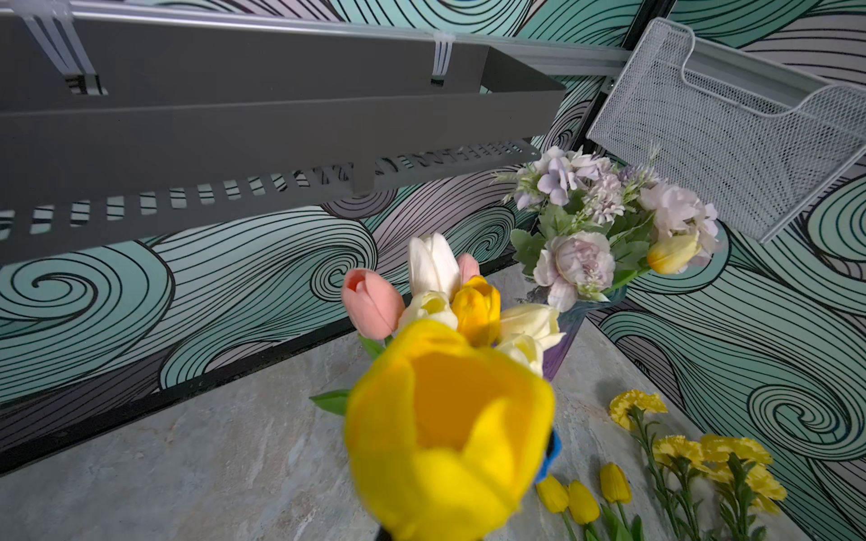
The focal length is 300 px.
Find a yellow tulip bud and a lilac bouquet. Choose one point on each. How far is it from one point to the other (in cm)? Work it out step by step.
Yellow tulip bud: at (614, 483), depth ≈ 40.4 cm
Lilac bouquet: at (624, 224), depth ≈ 35.4 cm
Difference in the image plane ≈ 31.6 cm
Depth difference = 40.4 − 35.4 = 5.0 cm
Total distance = √(difference in the image plane² + depth difference²) = √(31.6² + 5.0²) = 32.0 cm
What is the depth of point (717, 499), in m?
0.43
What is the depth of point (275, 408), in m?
0.42
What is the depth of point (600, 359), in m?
0.57
